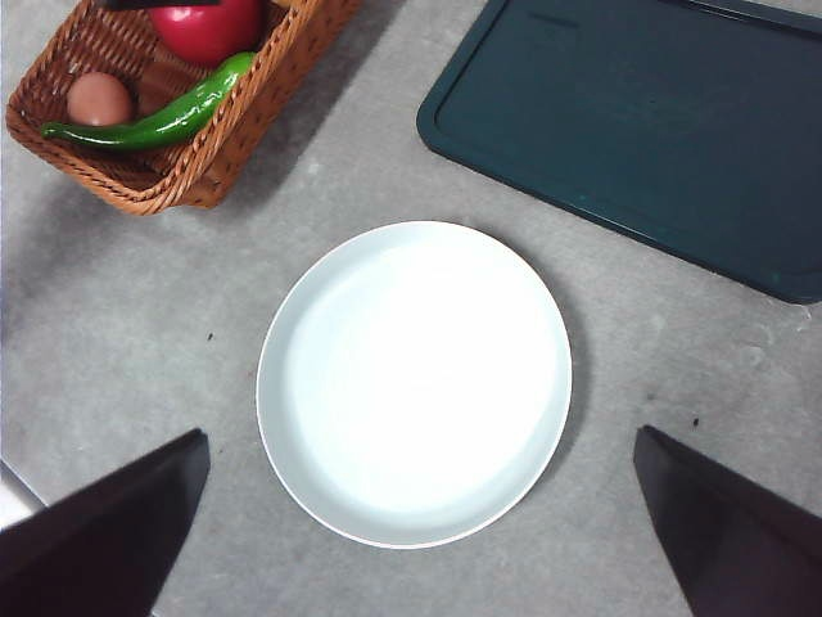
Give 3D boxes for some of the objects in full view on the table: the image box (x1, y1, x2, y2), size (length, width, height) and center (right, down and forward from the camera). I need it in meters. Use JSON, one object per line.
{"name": "white plate", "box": [257, 222, 572, 548], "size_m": [0.180, 0.179, 0.016], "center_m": [-0.002, 0.039, 0.337]}

